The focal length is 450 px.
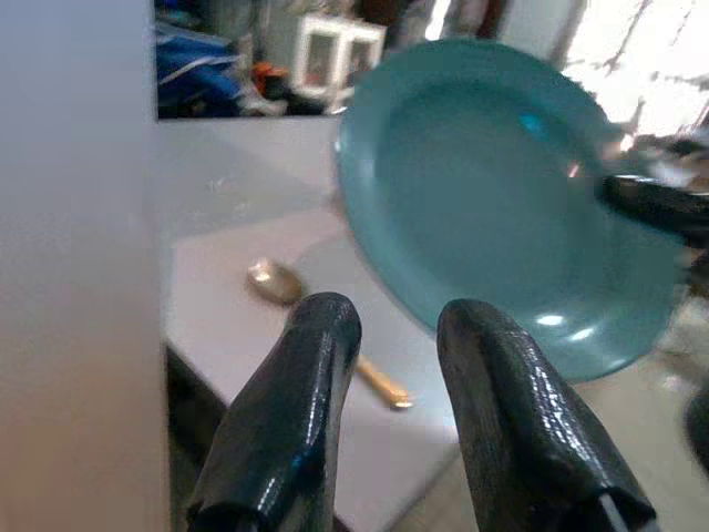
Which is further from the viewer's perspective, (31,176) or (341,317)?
(31,176)

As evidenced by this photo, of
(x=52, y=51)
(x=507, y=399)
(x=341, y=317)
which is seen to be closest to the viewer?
(x=507, y=399)

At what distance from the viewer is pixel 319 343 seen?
76mm

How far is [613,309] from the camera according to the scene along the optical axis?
0.25 metres

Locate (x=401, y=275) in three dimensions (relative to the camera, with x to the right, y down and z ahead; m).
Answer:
(0.021, 0.005, 0.213)

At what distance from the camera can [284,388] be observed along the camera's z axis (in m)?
0.07

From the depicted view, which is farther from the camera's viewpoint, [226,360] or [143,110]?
[226,360]

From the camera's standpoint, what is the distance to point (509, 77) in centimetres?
27.0

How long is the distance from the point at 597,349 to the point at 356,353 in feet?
0.64

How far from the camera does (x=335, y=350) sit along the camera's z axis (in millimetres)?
77

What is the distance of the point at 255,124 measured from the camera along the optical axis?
2.655 ft

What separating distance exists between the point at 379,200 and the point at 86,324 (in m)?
0.18

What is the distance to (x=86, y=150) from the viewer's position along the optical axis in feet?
0.66

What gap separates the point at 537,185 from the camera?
277mm

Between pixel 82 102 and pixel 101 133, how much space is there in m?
0.02

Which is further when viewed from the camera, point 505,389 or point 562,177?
point 562,177

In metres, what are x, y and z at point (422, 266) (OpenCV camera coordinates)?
(0.033, 0.001, 0.226)

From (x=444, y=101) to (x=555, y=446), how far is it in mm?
236

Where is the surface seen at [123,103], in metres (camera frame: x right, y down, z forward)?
(-0.105, -0.072, 0.201)

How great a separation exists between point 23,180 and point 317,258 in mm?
263

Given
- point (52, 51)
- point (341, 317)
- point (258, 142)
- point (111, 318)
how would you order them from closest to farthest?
point (341, 317) → point (52, 51) → point (111, 318) → point (258, 142)

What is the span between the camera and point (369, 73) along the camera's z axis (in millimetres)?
230

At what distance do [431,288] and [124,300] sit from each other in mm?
176
